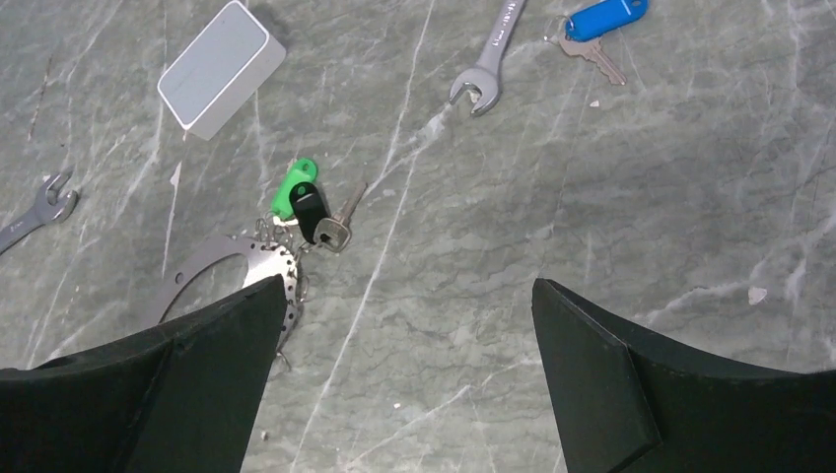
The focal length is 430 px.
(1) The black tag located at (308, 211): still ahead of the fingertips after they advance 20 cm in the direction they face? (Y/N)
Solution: N.
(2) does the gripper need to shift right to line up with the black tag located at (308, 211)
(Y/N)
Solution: N.
